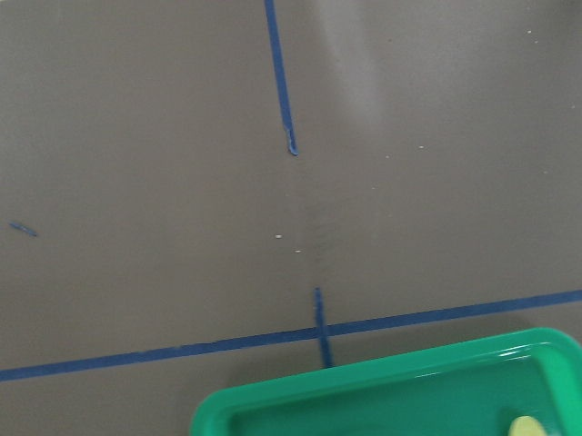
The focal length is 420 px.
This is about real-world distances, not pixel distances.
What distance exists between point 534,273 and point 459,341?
0.310 feet

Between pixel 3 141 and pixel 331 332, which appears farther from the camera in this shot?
pixel 3 141

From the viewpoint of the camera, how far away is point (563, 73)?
419 millimetres

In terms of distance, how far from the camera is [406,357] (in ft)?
1.130

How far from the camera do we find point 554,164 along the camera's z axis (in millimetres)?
404

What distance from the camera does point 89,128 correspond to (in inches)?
16.73

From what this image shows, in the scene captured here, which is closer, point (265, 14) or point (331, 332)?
point (331, 332)

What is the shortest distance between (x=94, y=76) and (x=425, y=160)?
1.133 ft

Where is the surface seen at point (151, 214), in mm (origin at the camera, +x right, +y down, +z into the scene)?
(-135, -5, 408)

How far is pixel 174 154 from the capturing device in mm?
417

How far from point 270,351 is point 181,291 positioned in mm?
99

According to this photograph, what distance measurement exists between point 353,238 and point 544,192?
0.187 metres

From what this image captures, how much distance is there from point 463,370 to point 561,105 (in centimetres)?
27.4

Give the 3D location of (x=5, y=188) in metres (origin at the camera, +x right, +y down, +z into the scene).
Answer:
(-0.284, -0.031, 0.418)

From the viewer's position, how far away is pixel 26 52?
0.442 meters

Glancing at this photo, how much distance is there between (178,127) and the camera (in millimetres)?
422

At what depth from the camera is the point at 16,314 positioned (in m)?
0.396

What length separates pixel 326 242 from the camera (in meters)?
0.397

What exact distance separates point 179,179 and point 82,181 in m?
0.097

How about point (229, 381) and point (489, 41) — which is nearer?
point (229, 381)

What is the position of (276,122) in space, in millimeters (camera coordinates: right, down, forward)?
(-14, -97, 419)
